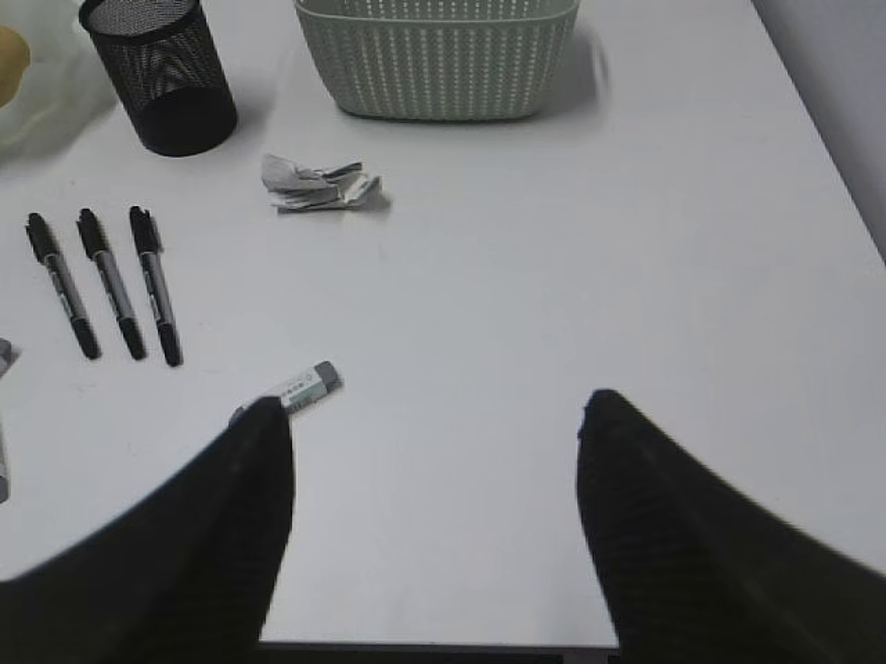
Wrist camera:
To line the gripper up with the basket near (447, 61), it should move 1.4cm to the right and 3.2cm up.
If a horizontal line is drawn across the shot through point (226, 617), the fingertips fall above it.
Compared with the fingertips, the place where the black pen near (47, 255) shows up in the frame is higher.
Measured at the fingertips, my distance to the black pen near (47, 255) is 41.3cm.
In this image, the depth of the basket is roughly 47.2cm.
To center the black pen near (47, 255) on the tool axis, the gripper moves 24.6cm to the left and 7.9cm down.
